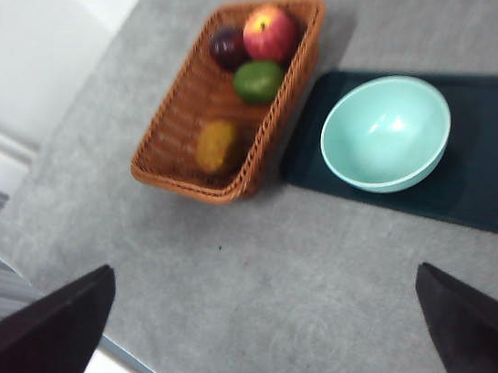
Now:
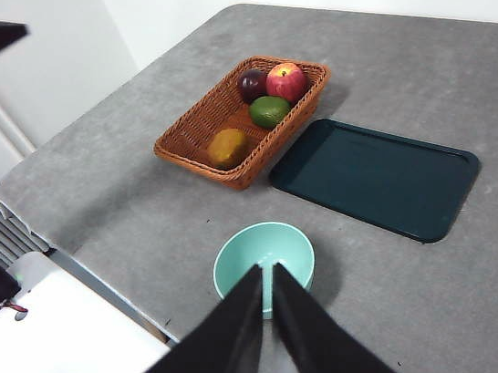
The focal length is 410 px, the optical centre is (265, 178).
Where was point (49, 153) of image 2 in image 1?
[32, 187]
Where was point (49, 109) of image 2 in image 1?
[36, 111]
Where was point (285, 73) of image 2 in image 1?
[264, 25]
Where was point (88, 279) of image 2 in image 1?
[105, 347]
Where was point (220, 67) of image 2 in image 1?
[188, 27]
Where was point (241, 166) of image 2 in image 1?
[238, 179]
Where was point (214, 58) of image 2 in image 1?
[180, 15]
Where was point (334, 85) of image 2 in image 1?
[333, 15]
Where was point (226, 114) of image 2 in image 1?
[208, 94]
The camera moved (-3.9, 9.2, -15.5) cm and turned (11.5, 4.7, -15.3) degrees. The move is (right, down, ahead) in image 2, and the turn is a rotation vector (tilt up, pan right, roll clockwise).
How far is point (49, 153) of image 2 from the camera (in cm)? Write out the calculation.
Same point in image 1: (32, 187)
Lens distortion: small
Without the rotation = (32, 187) rotated by (-11.5, -4.7, 15.3) degrees = (-22, 201)
Shift in x = -22 - 49 = -71 px
Pixels from centre = -22 - 265 = -287 px
Depth = (focal length · move right - pixels from centre · move ahead) / shift = (410 · (-3.9) - (-287) · (-15.5)) / (-71) = (-1599 - 4448.5) / (-71) = -6047.5 / (-71) = 85.2 cm
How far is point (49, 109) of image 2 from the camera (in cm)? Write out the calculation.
Same point in image 1: (36, 111)
Lens distortion: small
Without the rotation = (36, 111) rotated by (-11.5, -4.7, 15.3) degrees = (13, 128)
Shift in x = 13 - 49 = -36 px
Pixels from centre = 13 - 265 = -252 px
Depth = (focal length · move right - pixels from centre · move ahead) / shift = (410 · (-3.9) - (-252) · (-15.5)) / (-36) = (-1599 - 3906) / (-36) = -5505 / (-36) = 152.9 cm
